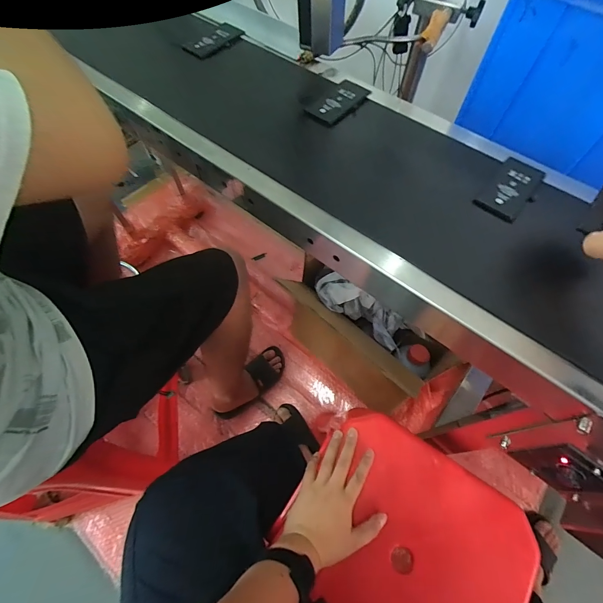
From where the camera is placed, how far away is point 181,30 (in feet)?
1.676

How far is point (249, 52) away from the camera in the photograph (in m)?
0.493

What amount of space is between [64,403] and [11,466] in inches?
3.17

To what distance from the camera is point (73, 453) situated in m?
0.443

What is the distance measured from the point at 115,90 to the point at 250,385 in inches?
29.31

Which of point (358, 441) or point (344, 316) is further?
point (344, 316)

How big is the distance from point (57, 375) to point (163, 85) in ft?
1.367

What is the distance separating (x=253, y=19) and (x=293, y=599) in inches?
30.27

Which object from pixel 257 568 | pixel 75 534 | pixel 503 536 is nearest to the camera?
pixel 257 568

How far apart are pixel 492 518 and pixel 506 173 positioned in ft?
1.475

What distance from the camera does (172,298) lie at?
0.598m

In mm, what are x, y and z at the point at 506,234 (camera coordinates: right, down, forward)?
(254, -83, 409)

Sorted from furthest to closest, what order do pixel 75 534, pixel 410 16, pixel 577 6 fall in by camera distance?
pixel 75 534 > pixel 410 16 > pixel 577 6

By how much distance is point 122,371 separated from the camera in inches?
19.86

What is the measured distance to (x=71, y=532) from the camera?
81.1 centimetres

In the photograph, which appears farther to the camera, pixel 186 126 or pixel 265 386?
pixel 265 386

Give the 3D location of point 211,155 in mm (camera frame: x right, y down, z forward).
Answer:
(-106, -171, 387)

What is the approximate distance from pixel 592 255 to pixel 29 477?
25.46 inches

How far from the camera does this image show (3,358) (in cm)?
35.8

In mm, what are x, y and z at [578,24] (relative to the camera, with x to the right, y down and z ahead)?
(333, -333, 397)

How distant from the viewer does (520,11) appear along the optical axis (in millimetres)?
421

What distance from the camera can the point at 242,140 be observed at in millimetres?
413
